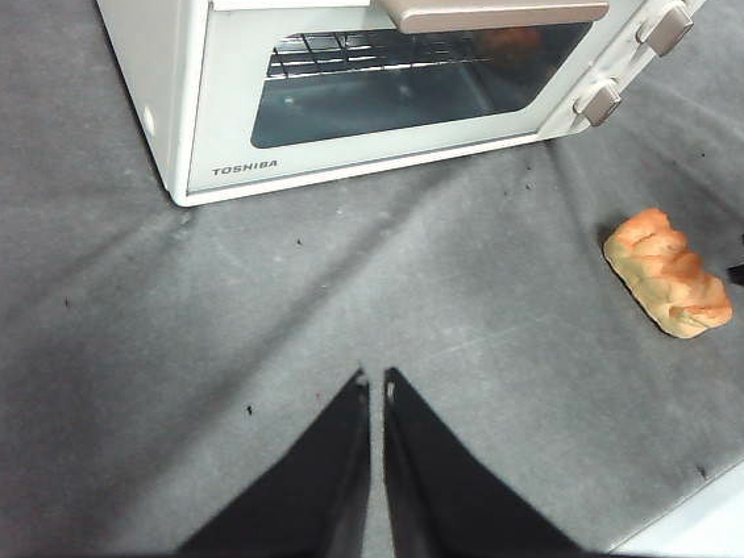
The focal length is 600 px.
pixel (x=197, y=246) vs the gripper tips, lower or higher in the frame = higher
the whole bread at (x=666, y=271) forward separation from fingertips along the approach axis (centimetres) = 31.2
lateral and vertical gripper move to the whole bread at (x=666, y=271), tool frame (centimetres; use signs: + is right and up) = (22.3, -11.0)
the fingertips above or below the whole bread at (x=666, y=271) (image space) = below
